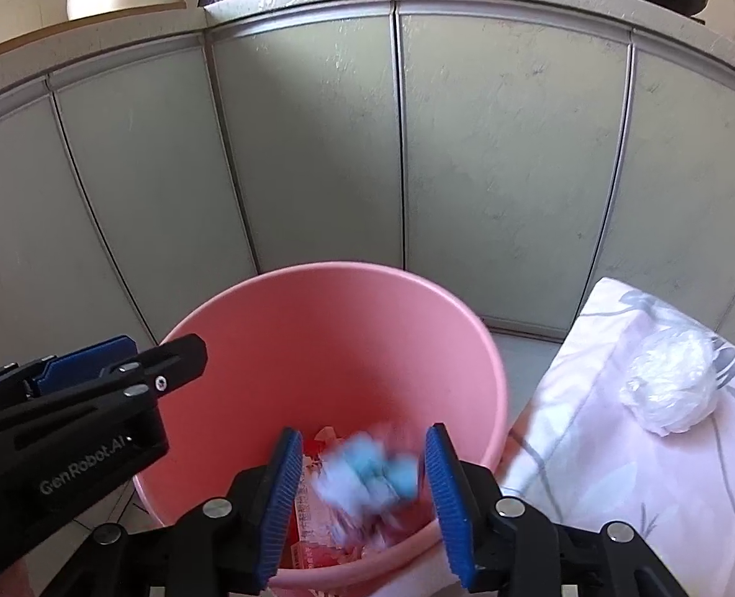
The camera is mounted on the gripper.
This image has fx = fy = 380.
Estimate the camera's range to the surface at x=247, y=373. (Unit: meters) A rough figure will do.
0.29
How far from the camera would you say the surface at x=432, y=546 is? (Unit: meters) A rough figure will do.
0.13
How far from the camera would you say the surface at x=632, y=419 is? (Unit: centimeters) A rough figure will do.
17
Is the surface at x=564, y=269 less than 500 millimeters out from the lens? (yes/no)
No
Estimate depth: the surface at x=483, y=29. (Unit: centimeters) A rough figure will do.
48
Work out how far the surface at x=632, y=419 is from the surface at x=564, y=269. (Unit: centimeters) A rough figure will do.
60
